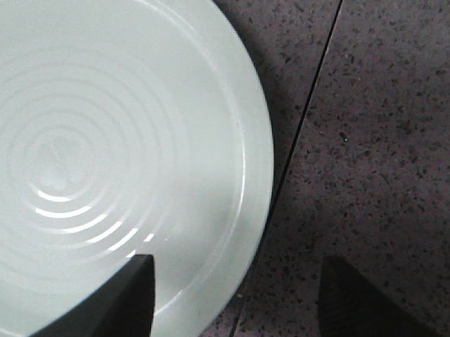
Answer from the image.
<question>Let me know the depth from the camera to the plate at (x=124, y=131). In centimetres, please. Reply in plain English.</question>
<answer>The plate at (x=124, y=131) sits 17.8 centimetres from the camera.</answer>
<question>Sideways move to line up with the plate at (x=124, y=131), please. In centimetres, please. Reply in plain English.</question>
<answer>With respect to the gripper tips, the lateral displacement of the plate at (x=124, y=131) is 5.0 centimetres left.</answer>
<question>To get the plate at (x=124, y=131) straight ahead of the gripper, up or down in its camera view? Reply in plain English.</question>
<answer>Per the wrist feed, pointing the jaws at the plate at (x=124, y=131) needs a move up.</answer>
